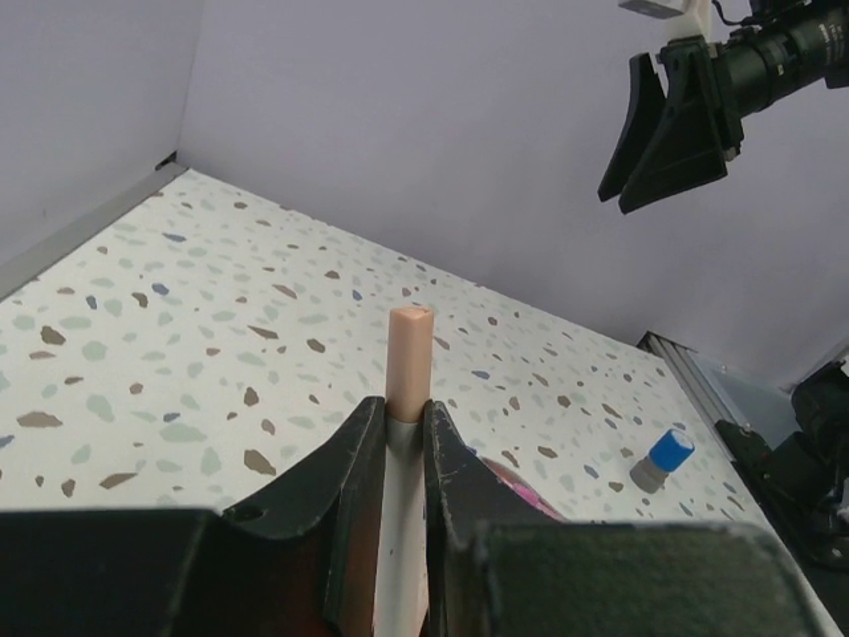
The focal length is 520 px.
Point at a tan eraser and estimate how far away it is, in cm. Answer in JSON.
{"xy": [411, 324], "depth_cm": 13.7}
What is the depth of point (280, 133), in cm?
66.4
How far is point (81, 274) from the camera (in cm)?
40.0
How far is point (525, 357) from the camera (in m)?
0.599
